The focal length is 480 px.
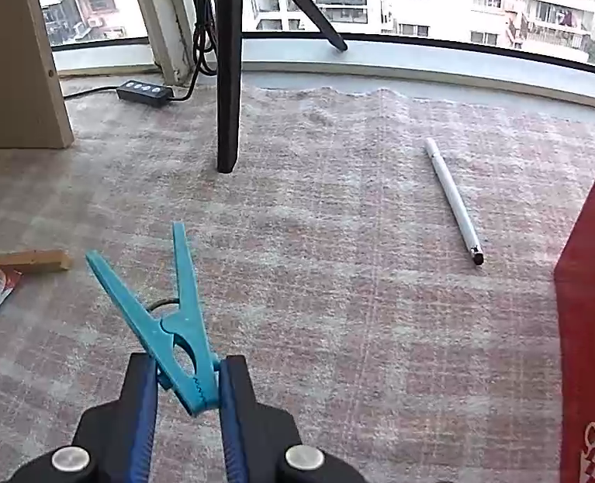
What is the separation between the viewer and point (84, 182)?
36.6 centimetres

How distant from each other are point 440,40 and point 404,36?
0.037m

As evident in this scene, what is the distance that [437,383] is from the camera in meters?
0.243

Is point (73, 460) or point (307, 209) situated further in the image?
point (307, 209)

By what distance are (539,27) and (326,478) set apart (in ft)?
1.580

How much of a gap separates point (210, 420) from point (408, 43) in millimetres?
392

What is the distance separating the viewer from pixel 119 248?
12.41 inches

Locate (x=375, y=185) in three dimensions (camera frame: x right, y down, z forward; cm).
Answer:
(5.8, -4.0, 34.2)

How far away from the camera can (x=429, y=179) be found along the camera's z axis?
34.5 centimetres

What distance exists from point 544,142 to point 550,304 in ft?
0.552

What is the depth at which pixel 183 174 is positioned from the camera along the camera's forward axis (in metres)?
0.362

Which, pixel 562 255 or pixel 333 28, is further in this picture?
pixel 333 28

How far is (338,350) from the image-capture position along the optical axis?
0.851 ft

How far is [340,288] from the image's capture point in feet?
0.942

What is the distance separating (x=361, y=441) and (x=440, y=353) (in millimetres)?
67

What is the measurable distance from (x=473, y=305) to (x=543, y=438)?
0.298 feet

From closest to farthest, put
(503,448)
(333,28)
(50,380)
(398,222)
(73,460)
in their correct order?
(73,460)
(503,448)
(50,380)
(398,222)
(333,28)

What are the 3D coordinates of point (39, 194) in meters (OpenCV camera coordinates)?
(-0.215, -0.040, 0.360)

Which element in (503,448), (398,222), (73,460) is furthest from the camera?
(398,222)

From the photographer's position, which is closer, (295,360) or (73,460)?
(73,460)

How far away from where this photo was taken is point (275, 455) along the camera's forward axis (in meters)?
0.083

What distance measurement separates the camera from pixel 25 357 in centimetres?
25.8

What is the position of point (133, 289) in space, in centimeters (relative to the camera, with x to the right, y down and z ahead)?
(-10.4, 3.1, 29.2)
